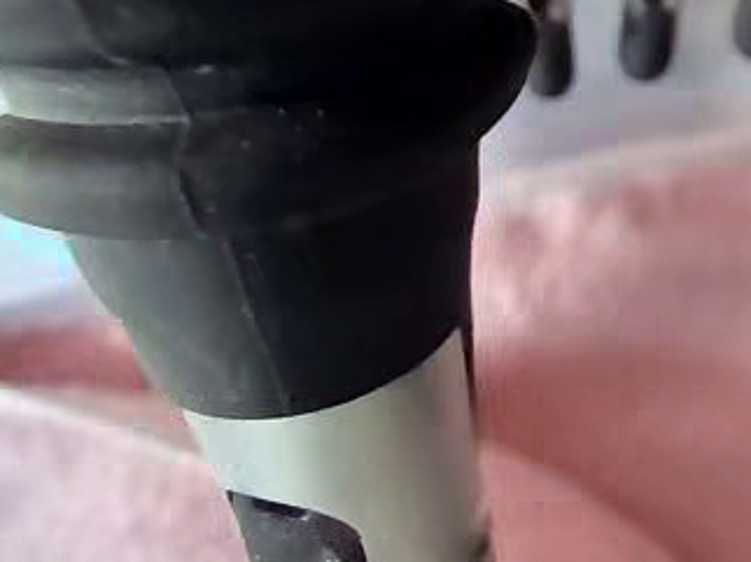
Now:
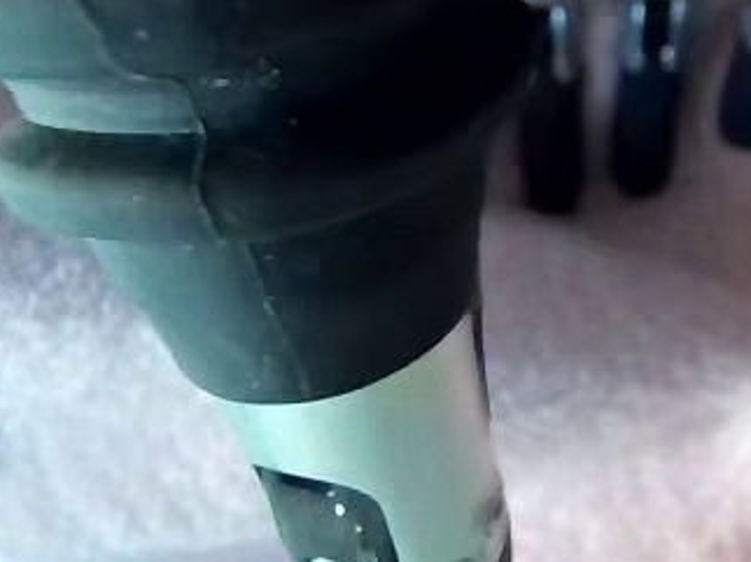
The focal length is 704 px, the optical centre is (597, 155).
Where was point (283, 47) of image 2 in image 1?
on the gripper
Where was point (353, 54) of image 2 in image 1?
on the gripper
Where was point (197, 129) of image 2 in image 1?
on the gripper
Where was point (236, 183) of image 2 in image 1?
on the gripper
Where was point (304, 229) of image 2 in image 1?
on the gripper
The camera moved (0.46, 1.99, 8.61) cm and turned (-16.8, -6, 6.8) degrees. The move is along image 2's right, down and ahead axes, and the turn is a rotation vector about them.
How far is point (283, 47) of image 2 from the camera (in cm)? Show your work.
Match in image 1: it moves with the camera, so can't triangulate
Depth ≈ 5.6 cm
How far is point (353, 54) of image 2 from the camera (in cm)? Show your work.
Match in image 1: it moves with the camera, so can't triangulate
Depth ≈ 5.9 cm
